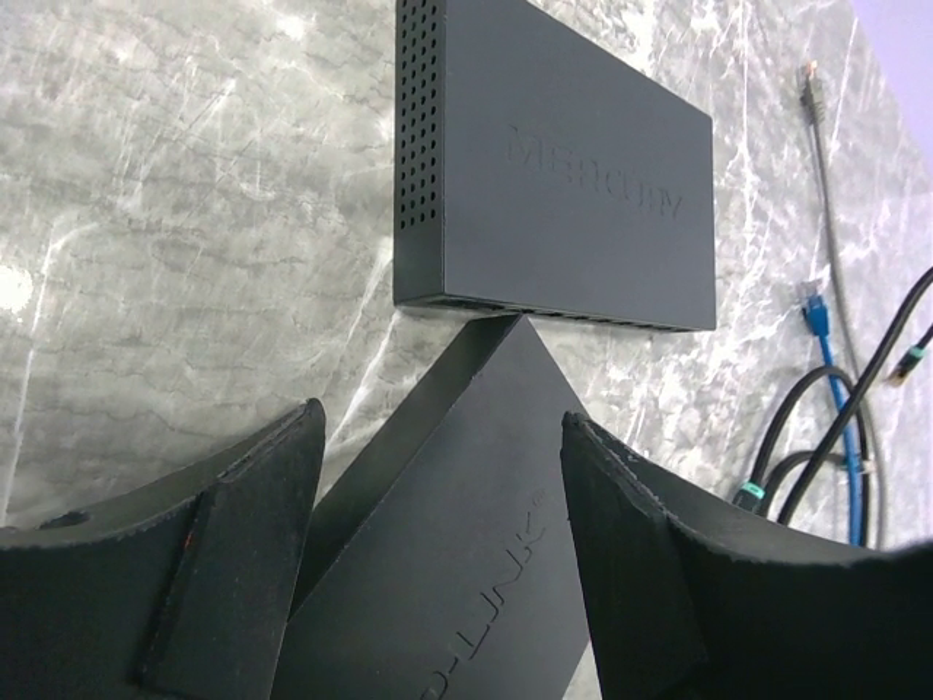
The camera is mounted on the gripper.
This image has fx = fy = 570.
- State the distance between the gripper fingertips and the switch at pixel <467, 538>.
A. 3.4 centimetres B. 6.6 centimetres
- A
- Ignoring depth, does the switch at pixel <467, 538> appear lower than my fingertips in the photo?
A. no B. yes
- B
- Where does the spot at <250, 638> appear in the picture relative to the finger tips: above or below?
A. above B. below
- B
